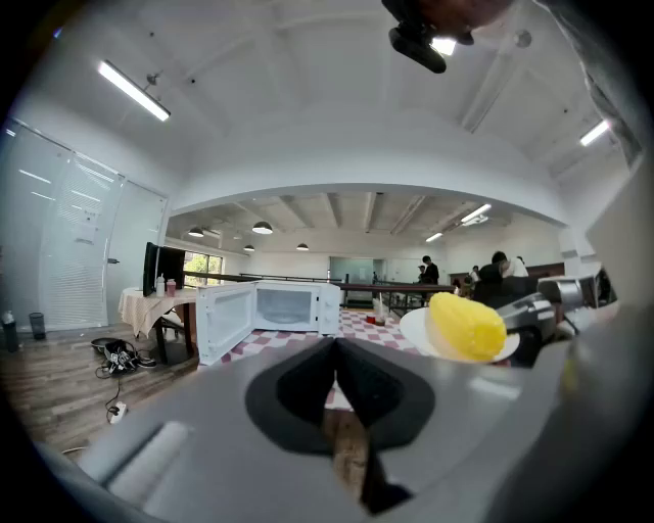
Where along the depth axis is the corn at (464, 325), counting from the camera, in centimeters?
12.1 centimeters
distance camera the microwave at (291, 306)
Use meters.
0.771 meters
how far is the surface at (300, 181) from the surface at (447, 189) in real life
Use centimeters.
172.5 centimeters
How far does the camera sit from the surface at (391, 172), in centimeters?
154.5 centimeters
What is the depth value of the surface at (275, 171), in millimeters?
1783 millimeters
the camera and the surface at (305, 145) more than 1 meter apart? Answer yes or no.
Yes
